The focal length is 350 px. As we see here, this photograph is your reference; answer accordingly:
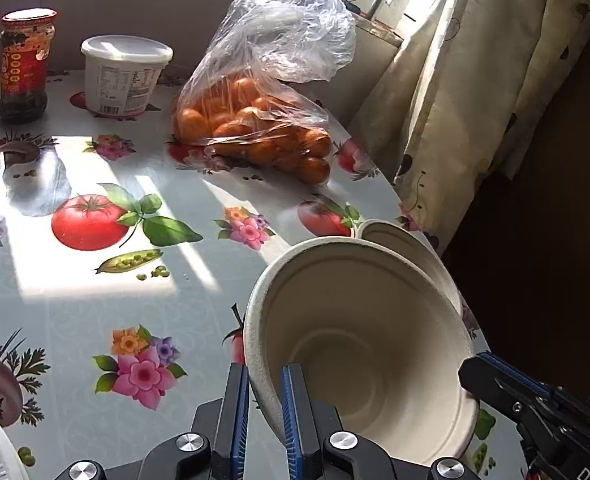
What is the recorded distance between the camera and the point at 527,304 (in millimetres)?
827

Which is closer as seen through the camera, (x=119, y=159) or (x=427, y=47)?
(x=119, y=159)

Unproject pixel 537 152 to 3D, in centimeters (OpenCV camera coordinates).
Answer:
(70.3, -27.4, 80.4)

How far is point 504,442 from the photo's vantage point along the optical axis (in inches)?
10.83

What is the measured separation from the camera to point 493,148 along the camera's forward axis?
52.5 cm

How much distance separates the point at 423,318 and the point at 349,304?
0.147 feet

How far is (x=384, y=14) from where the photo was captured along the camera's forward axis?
2.216 ft

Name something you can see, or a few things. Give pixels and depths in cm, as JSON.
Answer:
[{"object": "white lidded plastic tub", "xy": [125, 76], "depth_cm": 34.0}, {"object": "vinyl tablecloth-covered table", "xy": [38, 291], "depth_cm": 19.1}, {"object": "cream patterned curtain", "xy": [462, 76], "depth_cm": 49.0}, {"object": "round beige pulp-fibre bowl", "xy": [366, 359], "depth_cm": 19.1}]

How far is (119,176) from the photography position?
305 mm

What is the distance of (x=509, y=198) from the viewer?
882 millimetres

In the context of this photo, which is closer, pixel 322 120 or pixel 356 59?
pixel 322 120

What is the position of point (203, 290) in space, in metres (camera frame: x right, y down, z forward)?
(-0.069, 0.038, 0.257)

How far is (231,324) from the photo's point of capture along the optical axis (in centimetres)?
24.7

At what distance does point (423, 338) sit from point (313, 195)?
27.0 cm

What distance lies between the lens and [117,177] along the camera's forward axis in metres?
0.304

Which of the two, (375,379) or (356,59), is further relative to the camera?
(356,59)

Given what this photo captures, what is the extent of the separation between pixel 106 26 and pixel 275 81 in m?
0.328

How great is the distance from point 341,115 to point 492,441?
0.703 metres
